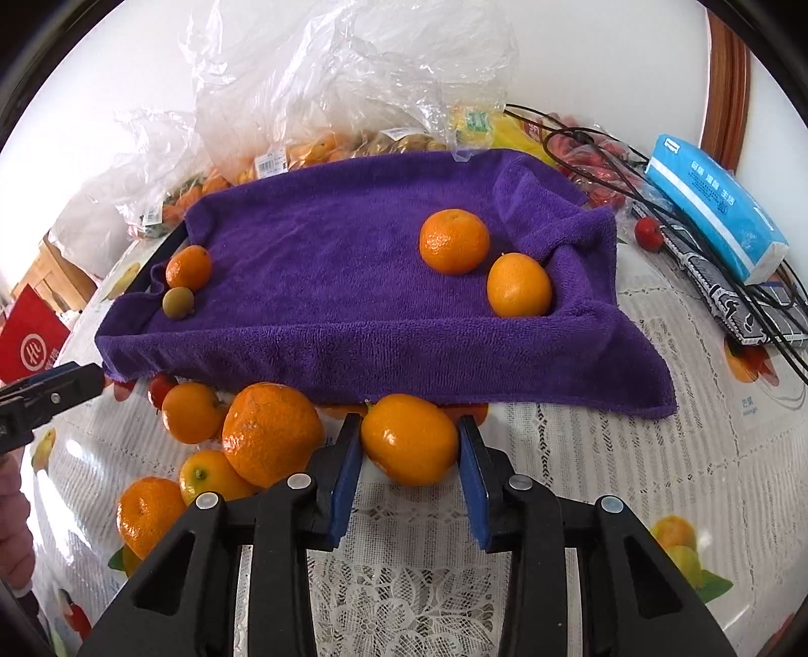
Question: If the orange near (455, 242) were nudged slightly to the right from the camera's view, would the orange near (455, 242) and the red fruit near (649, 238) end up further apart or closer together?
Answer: closer together

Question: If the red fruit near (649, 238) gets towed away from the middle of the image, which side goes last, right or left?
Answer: left

